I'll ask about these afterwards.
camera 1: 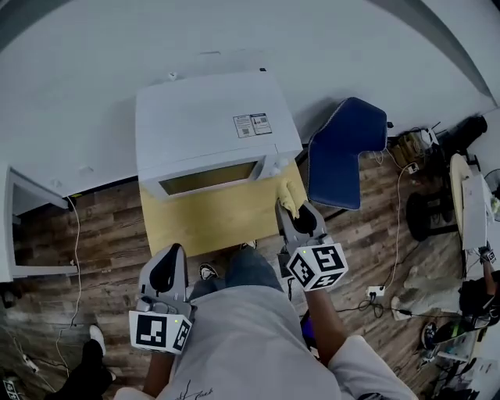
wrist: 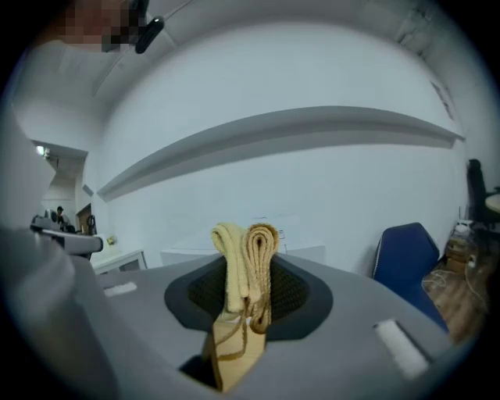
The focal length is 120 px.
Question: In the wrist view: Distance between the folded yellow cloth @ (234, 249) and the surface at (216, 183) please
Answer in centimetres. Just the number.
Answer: 67.2

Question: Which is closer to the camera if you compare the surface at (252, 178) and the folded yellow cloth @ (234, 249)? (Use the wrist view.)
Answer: folded yellow cloth @ (234, 249)

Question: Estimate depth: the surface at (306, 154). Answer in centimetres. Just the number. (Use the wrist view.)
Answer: 60.3

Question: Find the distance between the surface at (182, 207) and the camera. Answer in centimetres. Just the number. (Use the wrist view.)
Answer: 76.1

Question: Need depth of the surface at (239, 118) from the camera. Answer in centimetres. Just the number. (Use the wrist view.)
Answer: 50.8

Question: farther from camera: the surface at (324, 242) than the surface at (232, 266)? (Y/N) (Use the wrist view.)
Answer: Y

